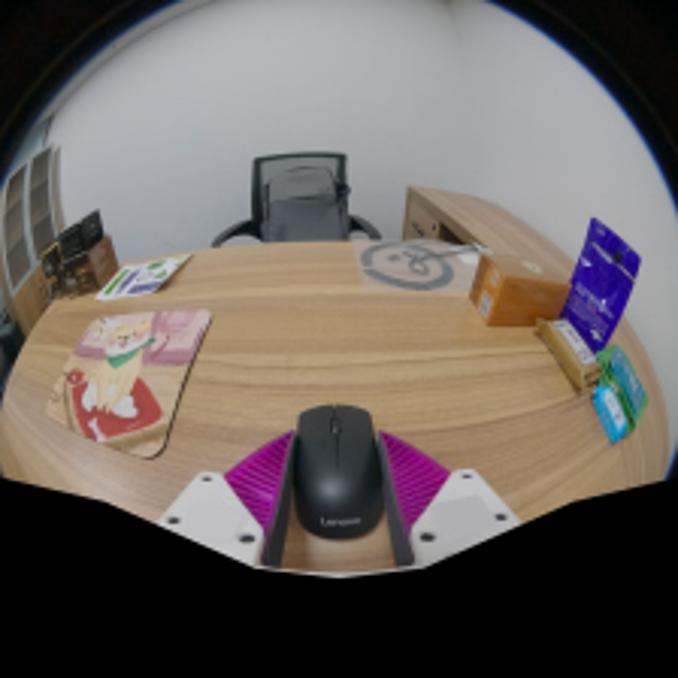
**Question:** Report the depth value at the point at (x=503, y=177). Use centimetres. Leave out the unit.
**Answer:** 91.0

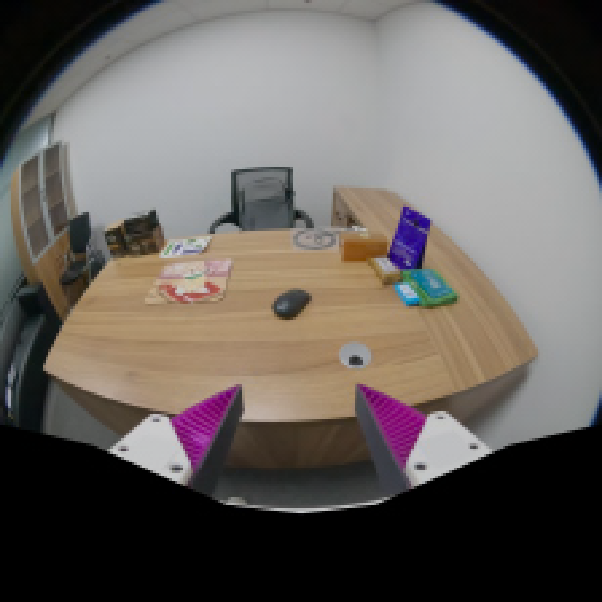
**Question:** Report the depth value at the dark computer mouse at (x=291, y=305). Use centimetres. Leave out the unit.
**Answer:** 55.1

